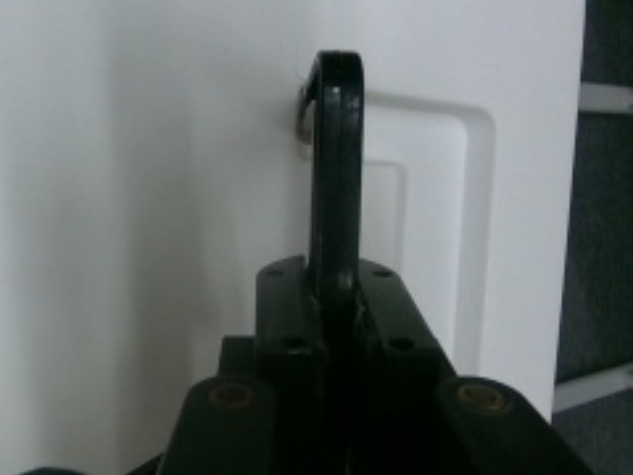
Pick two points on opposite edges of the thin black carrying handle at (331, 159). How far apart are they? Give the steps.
Actual size: about 4.1 cm
Edges: (331, 51), (331, 312)
Size in pixels = 312 - 51 = 261 px
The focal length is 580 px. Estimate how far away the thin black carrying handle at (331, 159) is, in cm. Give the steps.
Distance from the camera = focal length * actual size / size in pixels = 580 * 4.1 / 261 = 9.1 cm
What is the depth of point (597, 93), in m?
1.388
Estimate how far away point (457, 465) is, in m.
0.065
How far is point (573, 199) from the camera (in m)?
1.429
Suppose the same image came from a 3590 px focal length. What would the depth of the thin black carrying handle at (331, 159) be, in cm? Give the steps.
Distance from the camera = focal length * actual size / size in pixels = 3590 * 4.1 / 261 = 56.4 cm
